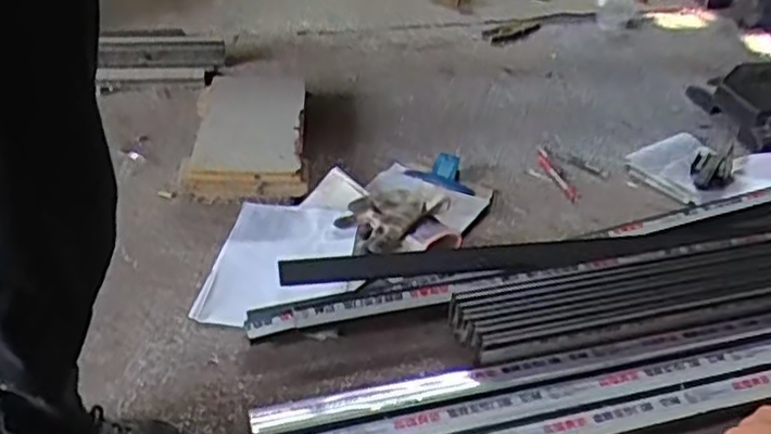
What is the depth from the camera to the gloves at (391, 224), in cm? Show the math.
Edges: (356, 250), (429, 190)
Real size across the line of sight ≈ 16.2 cm
Size in pixels = √((429 − 356)² + (250 − 190)²) = 94 px
Focal length ≈ 750 px
Distance = focal length × real size ÷ size in pixels = 750 × 16.2 ÷ 94 = 129.3 cm
